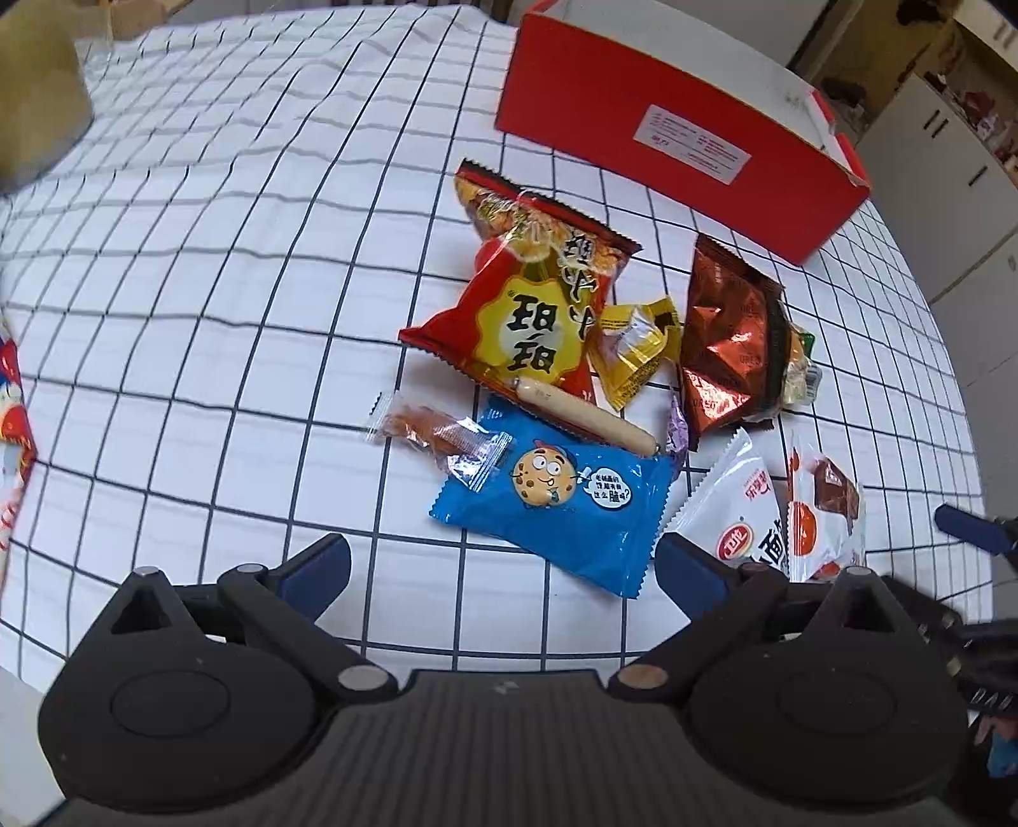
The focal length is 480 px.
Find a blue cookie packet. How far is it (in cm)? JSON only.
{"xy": [560, 502], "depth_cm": 19.1}
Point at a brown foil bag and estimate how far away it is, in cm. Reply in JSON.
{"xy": [732, 343], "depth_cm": 21.8}
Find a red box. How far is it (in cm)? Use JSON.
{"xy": [669, 126], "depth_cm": 27.0}
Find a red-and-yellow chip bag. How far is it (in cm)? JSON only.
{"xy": [529, 305], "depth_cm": 19.8}
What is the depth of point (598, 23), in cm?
35.0
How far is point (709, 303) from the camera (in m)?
0.216
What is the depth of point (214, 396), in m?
0.200
